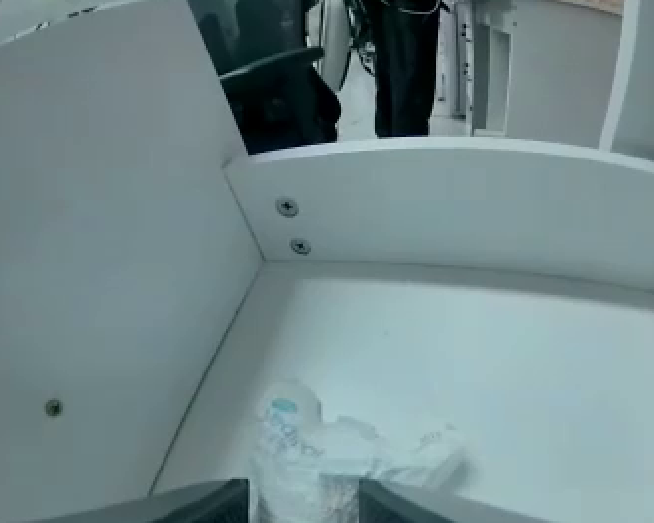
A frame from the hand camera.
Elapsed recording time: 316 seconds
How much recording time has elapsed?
The elapsed recording time is 316 seconds.

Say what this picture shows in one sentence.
A gripper is reaching toward a crumpled clear plastic item inside a white compartment, with a person's legs and a dark chair in the background.

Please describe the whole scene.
The camera looks down into a white compartment made of panels held with screws, where a crumpled, see-through plastic item with some printing lies near the tips of a dark gripper. Beyond the curved front edge there is a dark chair and someone's legs in dark trousers. Pale furniture stands in the background on the right.

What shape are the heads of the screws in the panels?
Round

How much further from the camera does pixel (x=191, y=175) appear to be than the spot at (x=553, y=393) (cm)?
4.7 cm

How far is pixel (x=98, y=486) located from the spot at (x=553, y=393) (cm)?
22.7 cm

